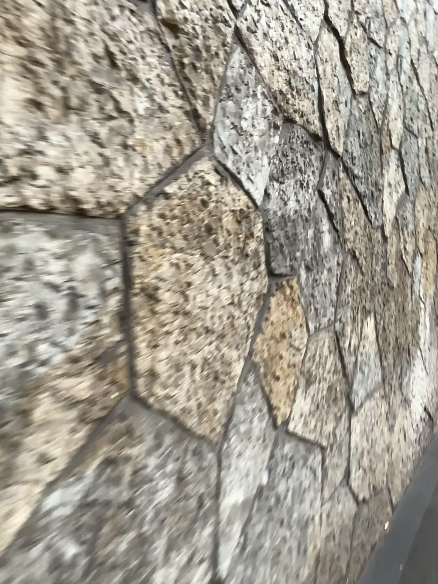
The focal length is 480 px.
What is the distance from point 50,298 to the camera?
727 mm

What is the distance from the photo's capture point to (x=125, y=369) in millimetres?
868

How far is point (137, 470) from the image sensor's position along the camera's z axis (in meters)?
0.90

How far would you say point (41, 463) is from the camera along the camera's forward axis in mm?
719

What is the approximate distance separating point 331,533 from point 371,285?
39.5 inches

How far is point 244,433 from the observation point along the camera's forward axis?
124 cm

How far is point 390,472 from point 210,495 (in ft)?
5.69

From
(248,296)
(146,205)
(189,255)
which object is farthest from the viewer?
(248,296)

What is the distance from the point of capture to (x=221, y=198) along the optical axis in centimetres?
112

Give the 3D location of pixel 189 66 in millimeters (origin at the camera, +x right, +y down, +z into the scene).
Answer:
(-60, -461, 1018)

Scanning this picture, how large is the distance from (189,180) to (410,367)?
214 centimetres

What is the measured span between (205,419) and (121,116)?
0.66 m

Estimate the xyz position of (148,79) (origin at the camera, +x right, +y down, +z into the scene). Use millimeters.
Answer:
(-132, -389, 917)

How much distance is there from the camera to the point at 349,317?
6.20ft

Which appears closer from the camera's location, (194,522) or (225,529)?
(194,522)

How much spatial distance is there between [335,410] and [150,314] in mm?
1110

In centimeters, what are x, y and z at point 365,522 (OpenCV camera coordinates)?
(64, 104, 212)

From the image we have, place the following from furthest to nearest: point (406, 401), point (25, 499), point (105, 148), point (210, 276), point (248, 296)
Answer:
point (406, 401) → point (248, 296) → point (210, 276) → point (105, 148) → point (25, 499)

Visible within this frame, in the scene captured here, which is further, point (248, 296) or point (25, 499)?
point (248, 296)

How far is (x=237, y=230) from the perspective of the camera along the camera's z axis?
119cm

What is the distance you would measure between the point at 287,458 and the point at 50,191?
1.09m

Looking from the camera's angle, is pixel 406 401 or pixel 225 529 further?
pixel 406 401

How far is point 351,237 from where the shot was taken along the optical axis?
1908 millimetres
